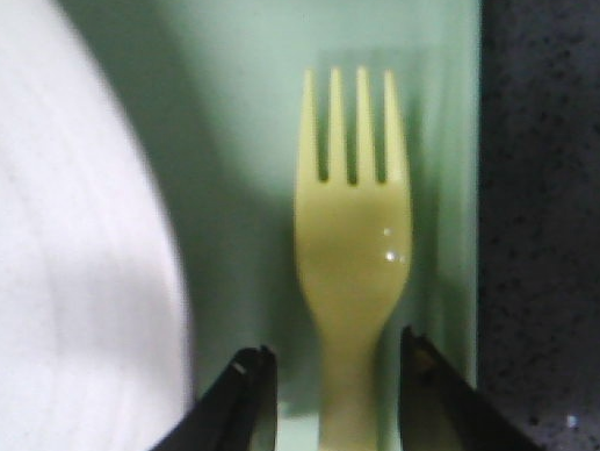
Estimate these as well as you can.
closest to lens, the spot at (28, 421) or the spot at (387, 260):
the spot at (387, 260)
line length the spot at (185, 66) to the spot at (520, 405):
108 millimeters
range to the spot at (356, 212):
119 millimeters
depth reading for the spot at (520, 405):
134 millimeters
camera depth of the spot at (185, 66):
121 millimeters
